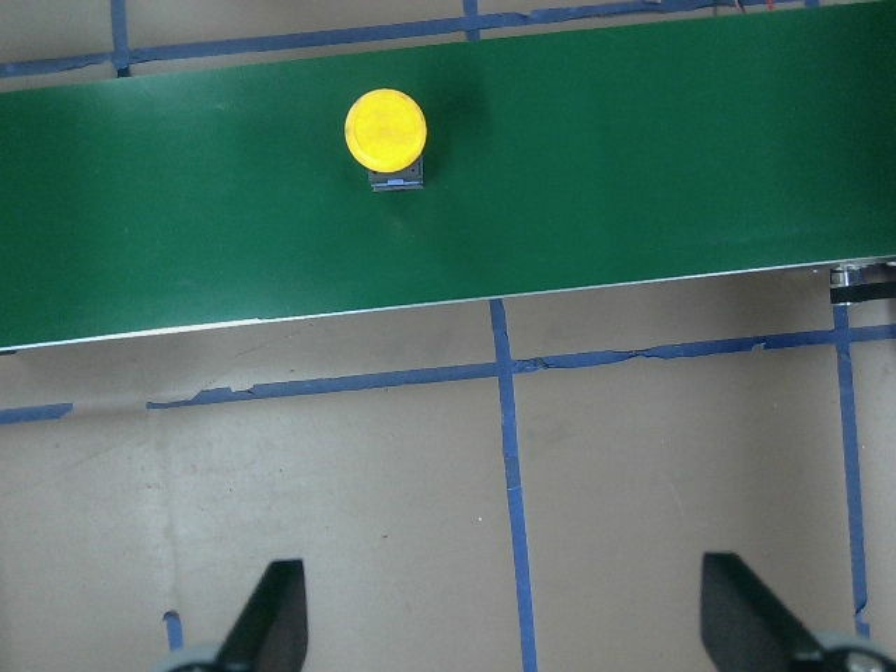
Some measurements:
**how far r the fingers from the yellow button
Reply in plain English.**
Measured from the fingertips, the yellow button is 0.244 metres away.

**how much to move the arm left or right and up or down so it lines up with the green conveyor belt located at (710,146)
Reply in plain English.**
You point straight at the green conveyor belt after moving 0.139 metres to the right and 0.143 metres up.

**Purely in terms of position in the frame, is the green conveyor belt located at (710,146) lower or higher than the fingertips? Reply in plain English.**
In the frame, the green conveyor belt located at (710,146) appears higher than the fingertips.

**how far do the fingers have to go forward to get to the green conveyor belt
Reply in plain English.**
Measured along the approach axis, the fingertips are short of the green conveyor belt by 0.237 metres.

